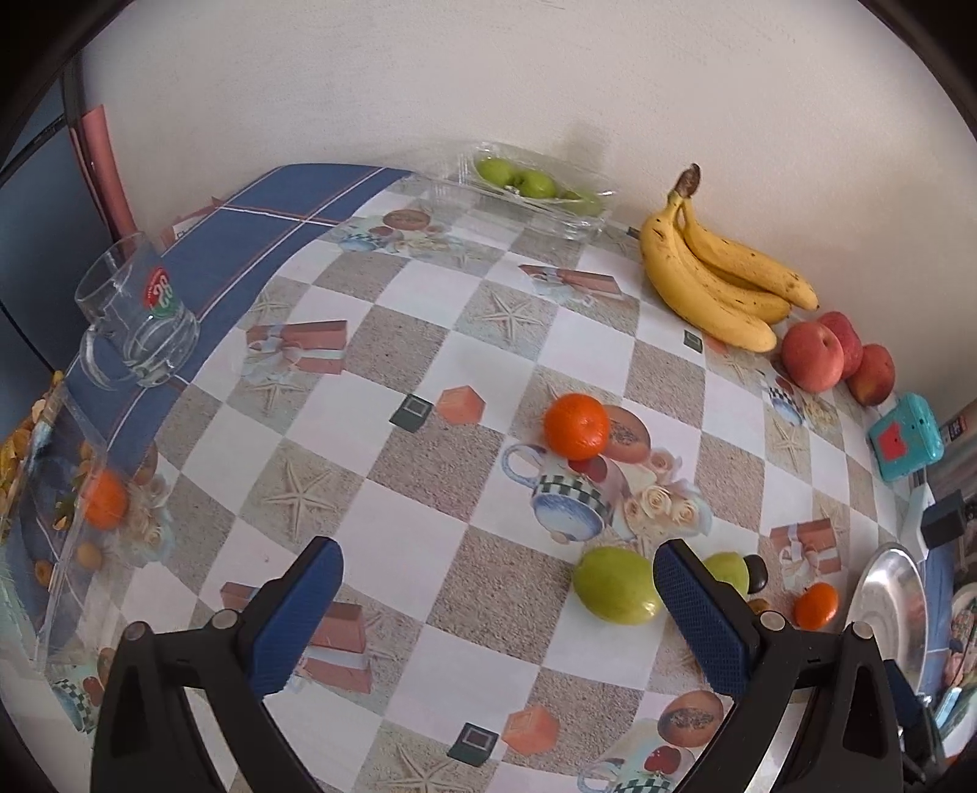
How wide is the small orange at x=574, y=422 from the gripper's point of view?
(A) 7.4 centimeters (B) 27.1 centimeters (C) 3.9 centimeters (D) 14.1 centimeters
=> C
